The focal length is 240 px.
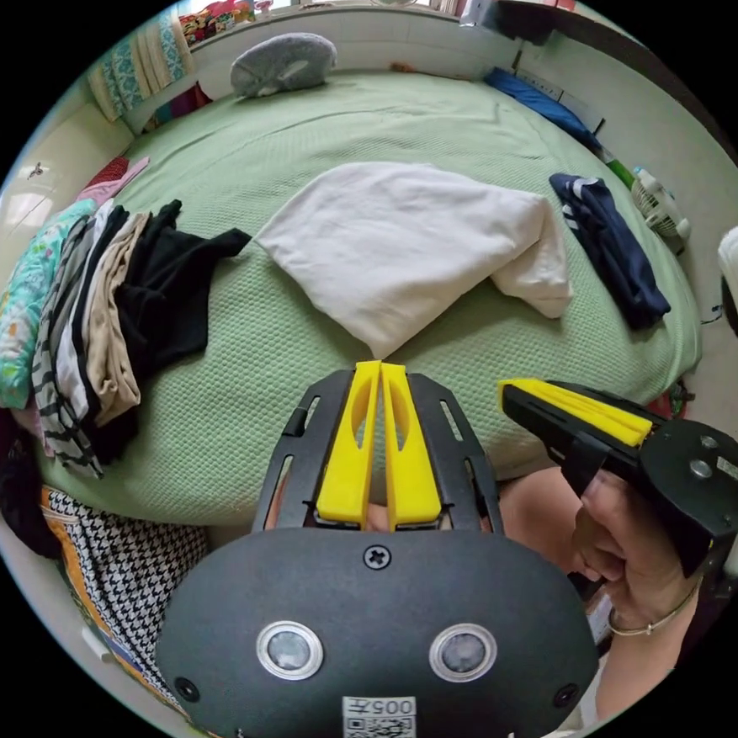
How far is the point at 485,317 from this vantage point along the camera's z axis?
0.24m

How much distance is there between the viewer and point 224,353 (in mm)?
250

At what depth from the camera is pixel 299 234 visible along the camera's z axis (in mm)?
239

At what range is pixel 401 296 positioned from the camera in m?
0.21

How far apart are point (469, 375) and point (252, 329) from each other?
0.25 m

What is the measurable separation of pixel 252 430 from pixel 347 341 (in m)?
0.14

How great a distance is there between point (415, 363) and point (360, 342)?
61 mm

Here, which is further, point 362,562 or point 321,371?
point 321,371

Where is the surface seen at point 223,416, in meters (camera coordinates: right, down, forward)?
(-0.170, 0.053, 0.242)

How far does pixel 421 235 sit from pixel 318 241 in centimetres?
11.0

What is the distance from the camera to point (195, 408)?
0.24 meters

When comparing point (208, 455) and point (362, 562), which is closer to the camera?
point (362, 562)

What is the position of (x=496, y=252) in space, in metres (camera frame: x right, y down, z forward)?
(0.131, -0.122, 0.206)

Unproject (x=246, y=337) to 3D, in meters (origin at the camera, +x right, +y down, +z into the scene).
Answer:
(-0.143, -0.037, 0.253)

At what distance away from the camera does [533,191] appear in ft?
0.97

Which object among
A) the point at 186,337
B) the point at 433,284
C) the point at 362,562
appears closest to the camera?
the point at 362,562

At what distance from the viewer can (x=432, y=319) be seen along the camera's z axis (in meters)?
0.23

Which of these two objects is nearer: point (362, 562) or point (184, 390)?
point (362, 562)

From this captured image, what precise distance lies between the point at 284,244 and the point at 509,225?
0.820ft

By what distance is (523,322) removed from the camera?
0.24 m

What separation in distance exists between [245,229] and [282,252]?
11.5 cm

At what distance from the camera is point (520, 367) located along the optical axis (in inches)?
9.16

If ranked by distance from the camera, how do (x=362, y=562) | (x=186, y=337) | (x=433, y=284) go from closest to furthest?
(x=362, y=562)
(x=433, y=284)
(x=186, y=337)
